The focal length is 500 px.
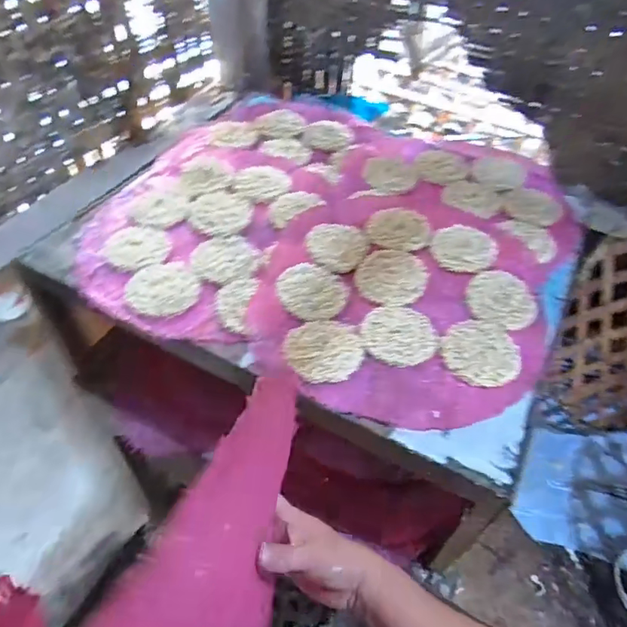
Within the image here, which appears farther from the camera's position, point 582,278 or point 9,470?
point 9,470

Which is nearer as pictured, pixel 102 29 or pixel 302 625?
pixel 102 29

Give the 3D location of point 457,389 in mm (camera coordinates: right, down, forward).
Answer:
(142, 75, 494)

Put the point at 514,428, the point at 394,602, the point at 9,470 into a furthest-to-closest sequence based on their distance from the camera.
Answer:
1. the point at 9,470
2. the point at 514,428
3. the point at 394,602

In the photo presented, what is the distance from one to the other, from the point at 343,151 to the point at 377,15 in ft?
1.222

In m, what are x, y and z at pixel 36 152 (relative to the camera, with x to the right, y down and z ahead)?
(-0.455, -0.264, 0.823)

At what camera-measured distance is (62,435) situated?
91.0 cm

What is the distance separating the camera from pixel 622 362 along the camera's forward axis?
70.2cm

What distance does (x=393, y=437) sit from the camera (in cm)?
46.1

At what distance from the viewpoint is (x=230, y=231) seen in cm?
63.3

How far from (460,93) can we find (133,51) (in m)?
0.720

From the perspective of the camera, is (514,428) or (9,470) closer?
(514,428)

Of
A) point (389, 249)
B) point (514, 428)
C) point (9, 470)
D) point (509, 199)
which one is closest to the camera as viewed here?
point (514, 428)

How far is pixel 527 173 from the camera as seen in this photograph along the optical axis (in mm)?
741

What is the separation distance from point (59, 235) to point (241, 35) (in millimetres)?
673

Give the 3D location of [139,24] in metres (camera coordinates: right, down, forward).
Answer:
(-0.313, -0.518, 0.898)

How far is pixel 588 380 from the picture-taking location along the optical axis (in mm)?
700

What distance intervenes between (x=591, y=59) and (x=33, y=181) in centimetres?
94.5

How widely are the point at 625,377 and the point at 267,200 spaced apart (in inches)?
21.97

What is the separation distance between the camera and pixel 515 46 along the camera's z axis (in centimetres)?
87.2

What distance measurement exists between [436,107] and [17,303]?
949 millimetres

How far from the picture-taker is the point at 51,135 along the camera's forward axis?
2.750 ft

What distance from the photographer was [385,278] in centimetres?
58.8
